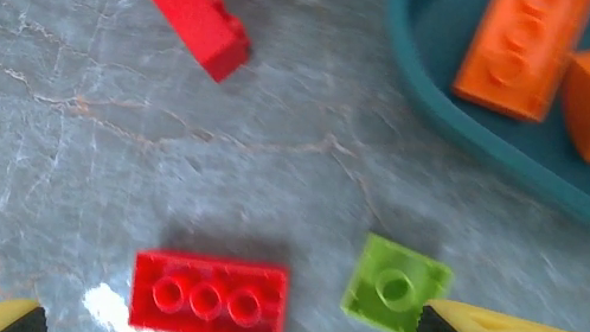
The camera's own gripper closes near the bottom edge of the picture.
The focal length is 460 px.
> What is the forward (approach-axis) distance from the jaw tips to the upside-down red lego seen at column 209, row 301? Tell me briefly.
Around 74 mm to go.
> Which side of the fingers is the upside-down red lego seen at column 209, row 301 on, and how far over? Tell me briefly.
8 mm left, roughly.
